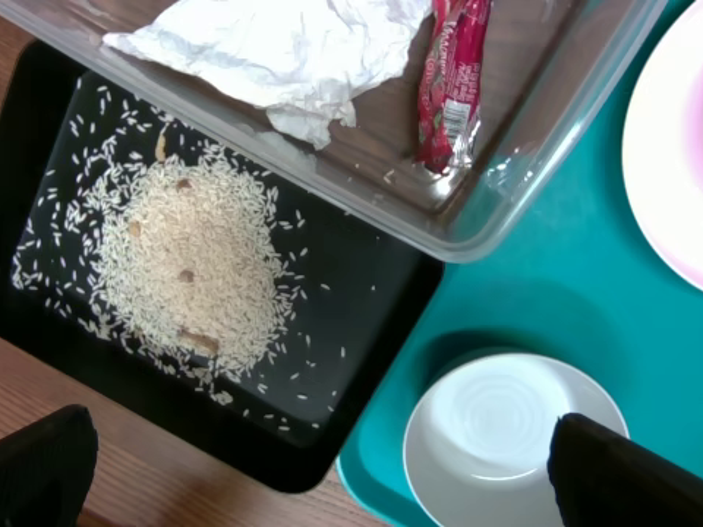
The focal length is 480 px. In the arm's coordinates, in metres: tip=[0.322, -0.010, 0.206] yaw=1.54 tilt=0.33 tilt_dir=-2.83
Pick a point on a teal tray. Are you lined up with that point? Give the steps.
Teal tray: at (576, 297)
Spot straight below the gripper: (365, 265)
Offset right in the image ≈ 0.130 m
Offset up in the image ≈ -0.017 m
Image right, in the arm's axes = (cos(yaw), sin(yaw)) = (cos(1.54), sin(1.54)) = (0.031, 1.000)
Image up, in the arm's axes = (-sin(yaw), cos(yaw)) = (-1.000, 0.031)
Move = offset right × image right + offset up × image up = 0.130 × (0.031, 1.000) + (-0.017) × (-1.000, 0.031) = (0.021, 0.129) m
Goal = tip + move = (0.322, -0.010) + (0.021, 0.129) = (0.343, 0.119) m
Distance to move = √(0.021² + 0.129²) = 0.131 m
Lined up (within 0.02 m)? 0.131 ≥ 0.02, so no
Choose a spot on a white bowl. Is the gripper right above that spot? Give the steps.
White bowl: at (488, 412)
Spot straight below the gripper: (365, 265)
Offset right in the image ≈ 0.081 m
Offset up in the image ≈ -0.093 m
Image right, in the arm's axes = (cos(yaw), sin(yaw)) = (cos(1.54), sin(1.54)) = (0.031, 1.000)
Image up, in the arm's axes = (-sin(yaw), cos(yaw)) = (-1.000, 0.031)
Move = offset right × image right + offset up × image up = 0.081 × (0.031, 1.000) + (-0.093) × (-1.000, 0.031) = (0.096, 0.078) m
Goal = tip + move = (0.322, -0.010) + (0.096, 0.078) = (0.418, 0.068) m
Distance to move = √(0.096² + 0.078²) = 0.124 m
Lined up (within 0.02 m)? 0.124 ≥ 0.02, so no
